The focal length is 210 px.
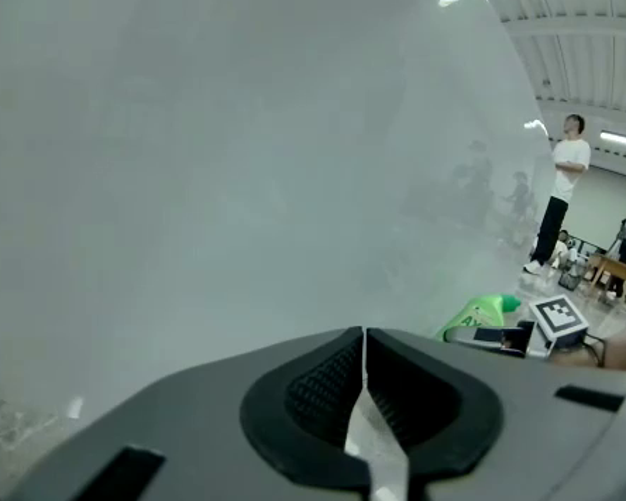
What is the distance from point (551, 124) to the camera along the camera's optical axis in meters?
2.246

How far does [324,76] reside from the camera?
0.114 meters

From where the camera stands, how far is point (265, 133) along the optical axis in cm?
12.2

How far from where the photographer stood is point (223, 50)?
0.089 metres

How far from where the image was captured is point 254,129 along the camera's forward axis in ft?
0.388

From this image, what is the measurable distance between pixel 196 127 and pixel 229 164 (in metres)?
0.028

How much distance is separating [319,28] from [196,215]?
14.2cm

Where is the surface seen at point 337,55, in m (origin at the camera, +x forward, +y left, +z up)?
(0.108, -0.010, 0.128)

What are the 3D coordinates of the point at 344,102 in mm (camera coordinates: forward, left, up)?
(126, -18, 103)

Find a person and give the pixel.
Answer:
(564, 203)

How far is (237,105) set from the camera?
0.108m

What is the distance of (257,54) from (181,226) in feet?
0.370

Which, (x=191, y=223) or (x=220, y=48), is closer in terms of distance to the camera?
(x=220, y=48)

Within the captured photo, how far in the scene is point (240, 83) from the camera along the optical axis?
0.335 feet

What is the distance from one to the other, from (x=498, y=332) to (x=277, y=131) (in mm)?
325

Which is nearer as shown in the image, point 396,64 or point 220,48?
point 220,48

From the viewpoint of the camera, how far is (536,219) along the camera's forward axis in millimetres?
465
